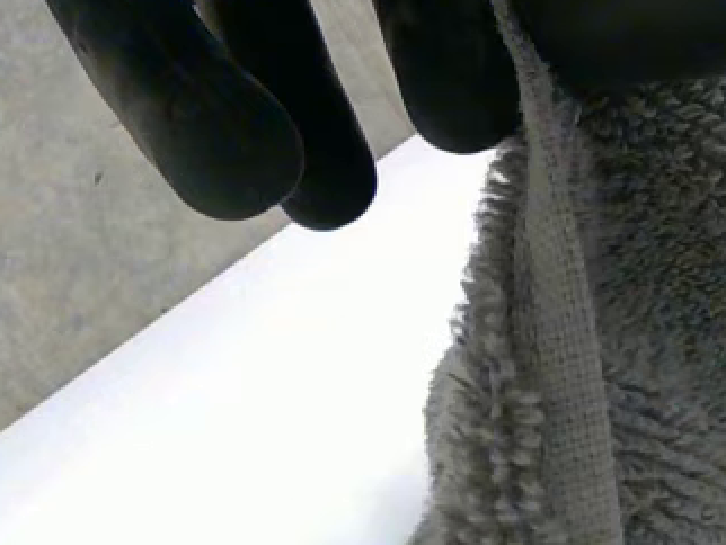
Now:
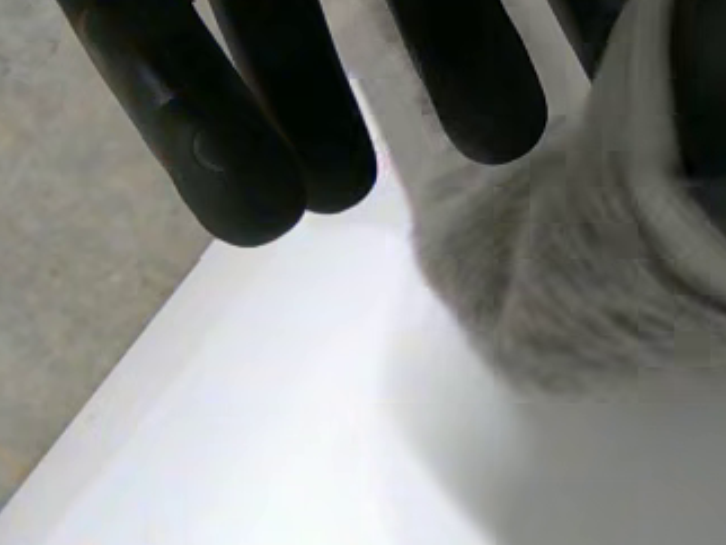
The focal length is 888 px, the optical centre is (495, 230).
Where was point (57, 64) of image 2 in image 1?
out of view
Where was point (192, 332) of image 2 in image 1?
[28, 471]
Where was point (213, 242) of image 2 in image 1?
[84, 370]
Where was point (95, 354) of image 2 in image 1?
out of view
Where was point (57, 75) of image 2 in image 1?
out of view
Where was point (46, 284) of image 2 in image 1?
out of view
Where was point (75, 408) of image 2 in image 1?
out of view
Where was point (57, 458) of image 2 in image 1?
out of view
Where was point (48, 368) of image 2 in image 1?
out of view
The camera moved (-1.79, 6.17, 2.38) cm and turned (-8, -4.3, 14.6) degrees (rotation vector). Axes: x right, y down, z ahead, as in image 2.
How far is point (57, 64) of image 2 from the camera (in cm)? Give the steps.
Same point in image 1: out of view, so can't triangulate
Estimated depth ≈ 54.3 cm
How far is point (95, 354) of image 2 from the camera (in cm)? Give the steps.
Same point in image 1: out of view, so can't triangulate
Estimated depth ≈ 57.9 cm
